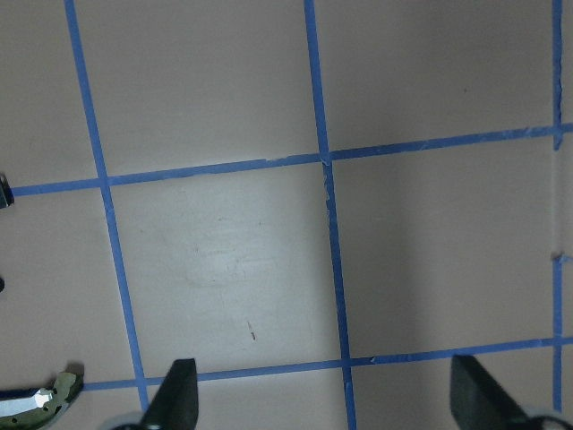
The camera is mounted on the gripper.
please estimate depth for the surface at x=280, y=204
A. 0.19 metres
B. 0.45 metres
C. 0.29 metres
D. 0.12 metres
B
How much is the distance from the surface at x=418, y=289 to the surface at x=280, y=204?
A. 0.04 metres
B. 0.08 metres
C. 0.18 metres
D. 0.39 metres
C
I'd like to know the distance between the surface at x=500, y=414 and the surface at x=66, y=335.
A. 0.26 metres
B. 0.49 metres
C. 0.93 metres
B
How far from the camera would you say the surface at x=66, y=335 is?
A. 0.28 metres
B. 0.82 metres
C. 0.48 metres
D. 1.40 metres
C
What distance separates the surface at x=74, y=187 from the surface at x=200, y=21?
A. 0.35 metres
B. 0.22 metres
B
